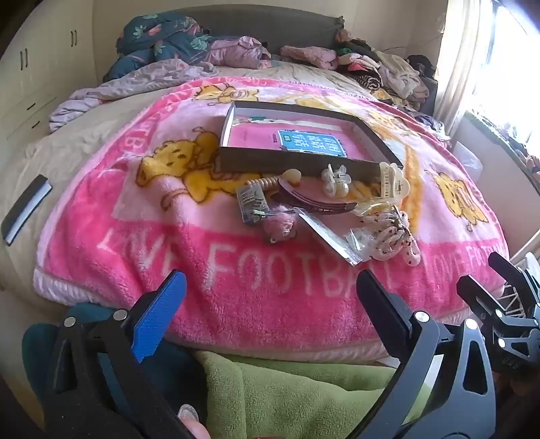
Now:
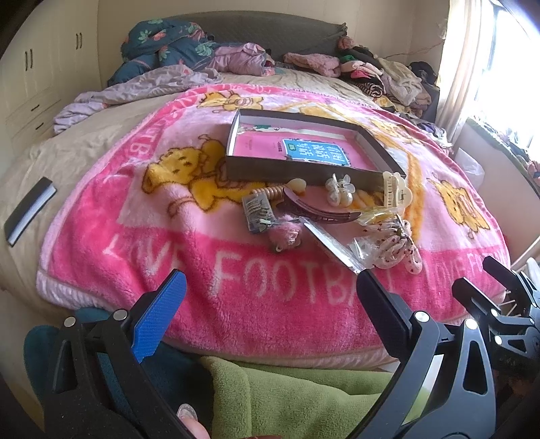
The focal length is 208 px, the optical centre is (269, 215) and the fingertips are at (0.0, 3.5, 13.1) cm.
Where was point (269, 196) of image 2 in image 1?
[263, 187]
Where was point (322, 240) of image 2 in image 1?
[317, 231]
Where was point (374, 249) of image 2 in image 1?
[371, 240]
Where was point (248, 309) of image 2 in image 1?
[243, 301]
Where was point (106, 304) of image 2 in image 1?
[102, 299]
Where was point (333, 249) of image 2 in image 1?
[329, 240]
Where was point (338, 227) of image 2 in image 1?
[334, 218]
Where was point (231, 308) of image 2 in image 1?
[225, 301]
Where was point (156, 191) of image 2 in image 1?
[150, 184]
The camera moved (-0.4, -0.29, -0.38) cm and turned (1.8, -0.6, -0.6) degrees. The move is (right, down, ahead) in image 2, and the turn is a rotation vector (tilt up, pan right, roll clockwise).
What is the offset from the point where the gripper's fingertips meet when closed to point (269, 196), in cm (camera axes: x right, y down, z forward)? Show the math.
Same point in image 1: (263, 187)
Lens distortion: small
With the camera's turn undone = (263, 187) rotated by (-1.8, 0.6, 0.6) degrees = (265, 194)
Shift in x = 265 - 269 = -4 px, too small to triangulate
Depth ≈ 27.2 cm
Right of the camera = (x - centre x) * depth / focal length = (269 - 269) * 27.2 / 208 = 0.0 cm
Down from the camera = (y - centre y) * depth / focal length = (196 - 215) * 27.2 / 208 = -2.5 cm
From the fingertips = (right, down, depth) - fingertips = (0.0, -2.5, 27.2) - (0.0, 3.5, 13.1) = (0.0, -6.0, 14.1) cm
Between the fingers? no
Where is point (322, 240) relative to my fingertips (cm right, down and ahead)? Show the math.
Same point in image 1: (317, 231)
Lens distortion: small
With the camera's turn undone = (317, 231) rotated by (-1.8, 0.6, 0.6) degrees = (319, 238)
Shift in x = 319 - 322 = -3 px, too small to triangulate
Depth ≈ 21.0 cm
Right of the camera = (x - centre x) * depth / focal length = (322 - 269) * 21.0 / 208 = 5.4 cm
Down from the camera = (y - centre y) * depth / focal length = (240 - 215) * 21.0 / 208 = 2.5 cm
From the fingertips = (right, down, depth) - fingertips = (5.4, 2.5, 21.0) - (0.0, 3.5, 13.1) = (5.4, -1.0, 7.9) cm
Between the fingers? no
